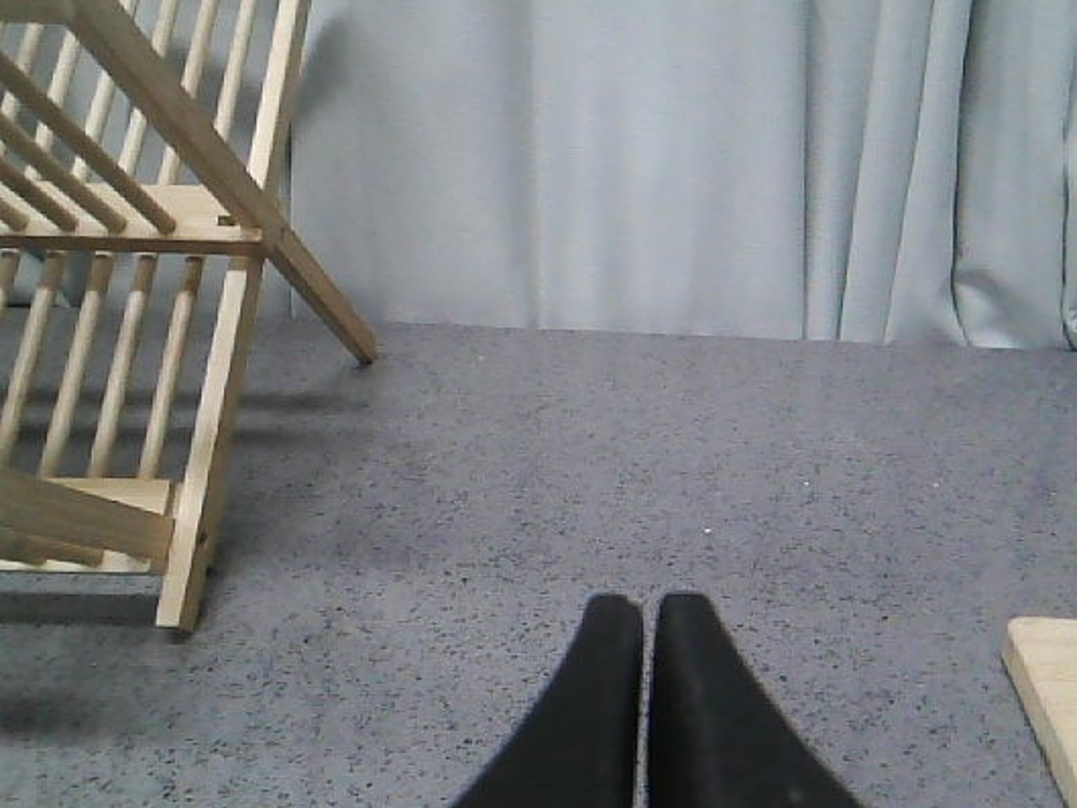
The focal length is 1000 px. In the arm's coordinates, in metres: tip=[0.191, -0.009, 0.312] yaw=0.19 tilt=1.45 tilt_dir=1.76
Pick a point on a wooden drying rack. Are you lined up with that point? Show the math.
Wooden drying rack: pixel (76, 198)
Going straight down, the gripper lands: below the image
Offset right in the image ≈ -0.240 m
Offset up in the image ≈ 0.332 m
Image right, in the arm's axes = (cos(yaw), sin(yaw)) = (cos(0.19), sin(0.19)) = (0.982, 0.189)
Image up, in the arm's axes = (-sin(yaw), cos(yaw)) = (-0.189, 0.982)
Move = offset right × image right + offset up × image up = -0.240 × (0.982, 0.189) + 0.332 × (-0.189, 0.982) = (-0.298, 0.281) m
Target = tip + move = (0.191, -0.009) + (-0.298, 0.281) = (-0.107, 0.272) m
Length of the move = √((-0.298)² + 0.281²) = 0.410 m
Lined up (within 0.02 m)? 0.410 ≥ 0.02, so no
